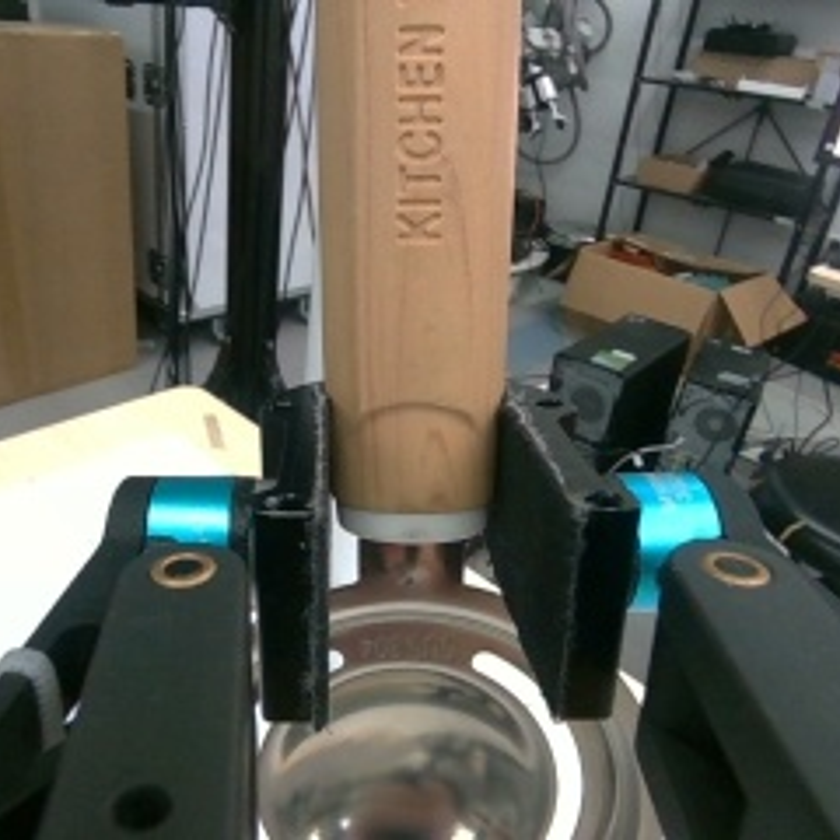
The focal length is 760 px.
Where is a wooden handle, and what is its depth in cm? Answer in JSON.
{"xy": [418, 57], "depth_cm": 8.6}
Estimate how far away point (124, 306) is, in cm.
214.5
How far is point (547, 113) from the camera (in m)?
2.75
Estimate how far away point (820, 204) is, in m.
2.36
